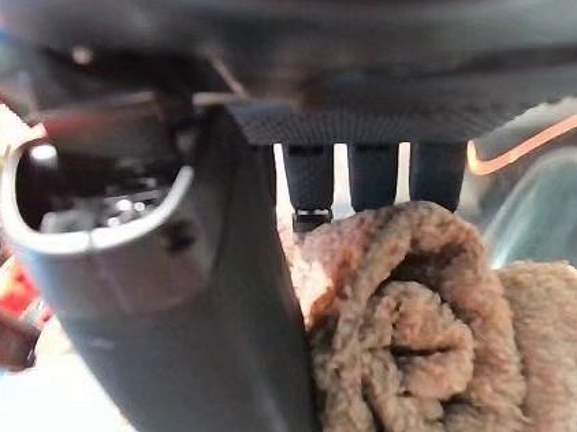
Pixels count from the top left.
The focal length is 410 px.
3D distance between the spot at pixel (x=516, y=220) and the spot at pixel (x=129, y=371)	19.0 cm.
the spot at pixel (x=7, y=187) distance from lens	5.8 cm.
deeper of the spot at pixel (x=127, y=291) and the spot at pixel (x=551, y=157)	The spot at pixel (x=551, y=157).
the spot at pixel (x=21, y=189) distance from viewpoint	5.9 cm.
